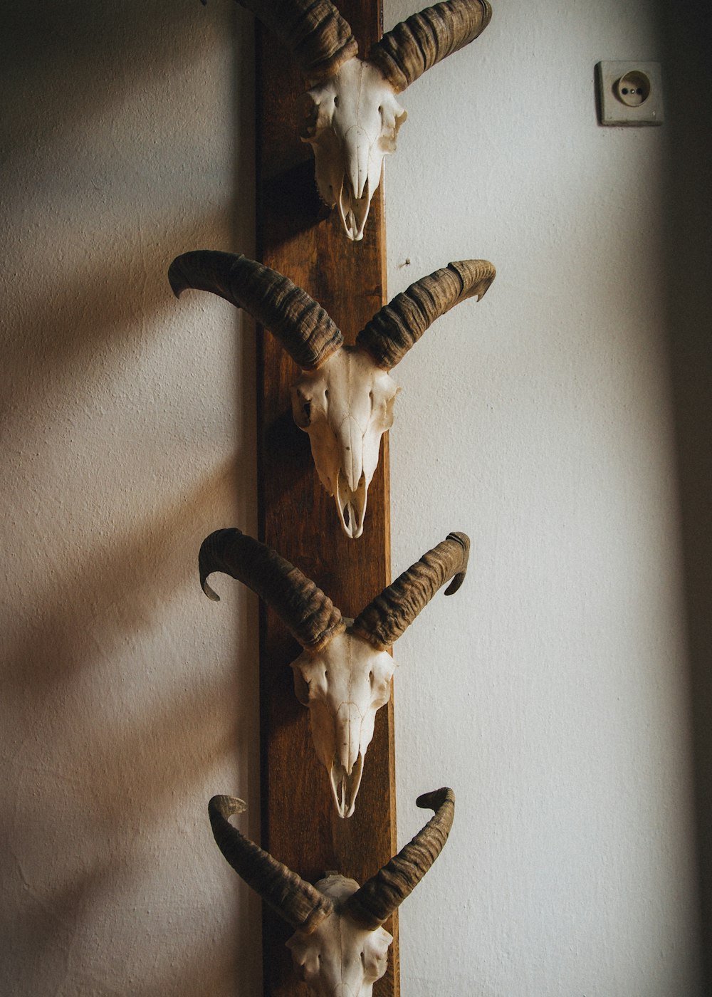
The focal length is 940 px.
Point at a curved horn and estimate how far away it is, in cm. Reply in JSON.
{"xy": [263, 301], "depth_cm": 92.8}
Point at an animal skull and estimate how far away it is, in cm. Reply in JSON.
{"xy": [336, 366], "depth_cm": 96.9}
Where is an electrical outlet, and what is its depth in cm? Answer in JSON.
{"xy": [629, 92], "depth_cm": 127.3}
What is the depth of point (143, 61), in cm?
122.2
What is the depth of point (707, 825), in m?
1.22
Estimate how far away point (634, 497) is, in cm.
125.1
